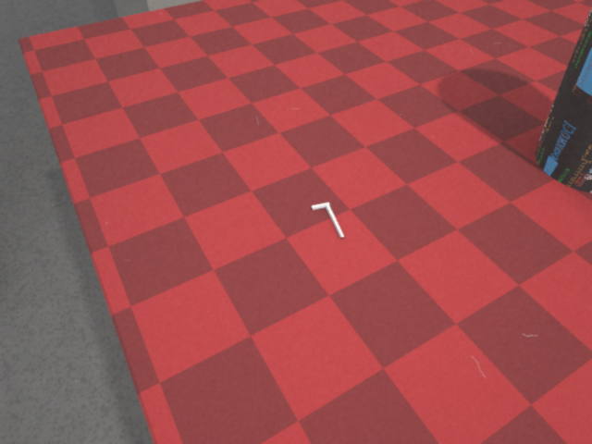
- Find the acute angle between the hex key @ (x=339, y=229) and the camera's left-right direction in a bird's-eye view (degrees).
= 74
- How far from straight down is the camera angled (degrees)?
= 42
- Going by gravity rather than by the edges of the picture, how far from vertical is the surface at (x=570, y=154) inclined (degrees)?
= 6
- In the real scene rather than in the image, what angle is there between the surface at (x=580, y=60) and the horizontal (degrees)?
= 86
